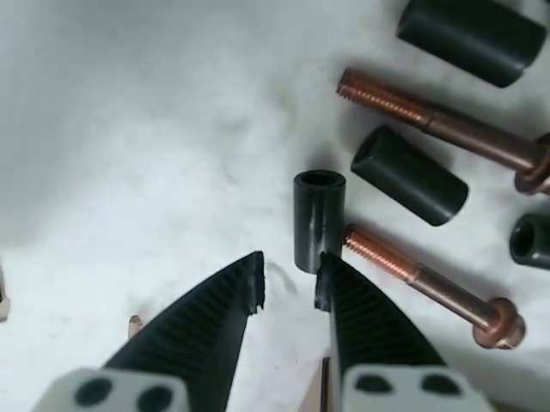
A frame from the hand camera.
depth reading for the black sleeve at (318, 219) - 13 cm
estimated depth of the surface at (266, 48) - 12 cm
the surface at (158, 305) depth from viewpoint - 17 cm
estimated depth of the surface at (384, 306) - 10 cm
